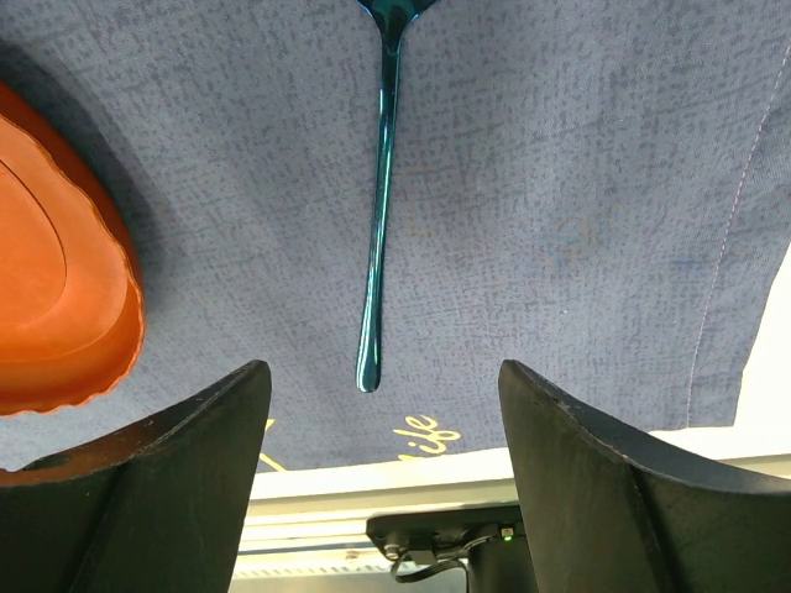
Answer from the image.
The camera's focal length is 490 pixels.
how far forward along the approach axis is the teal spoon relative to the finger tips
(in inches) Just the number.
Answer:
1.7
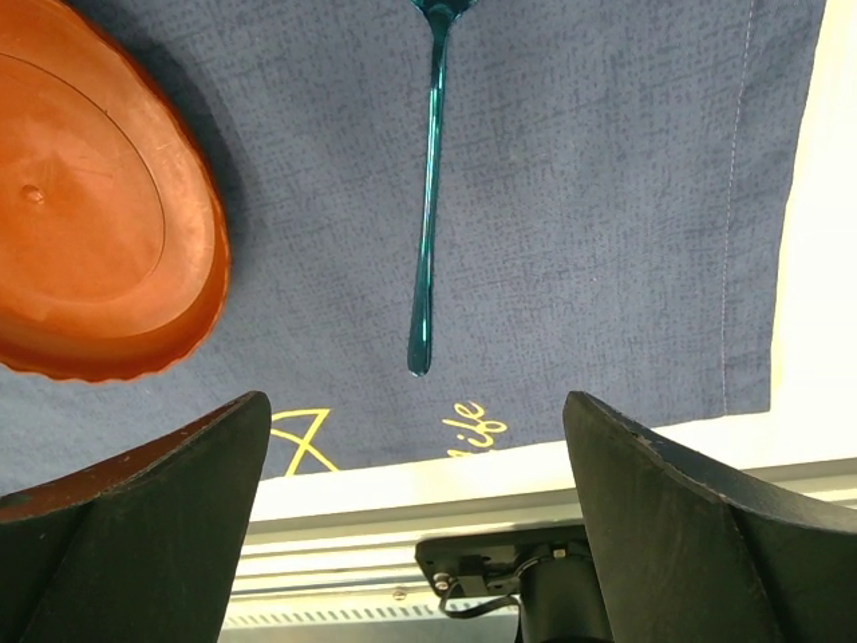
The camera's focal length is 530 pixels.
how far forward along the approach axis is the teal spoon relative to the finger tips
(in inches) Just the number.
Answer:
3.9
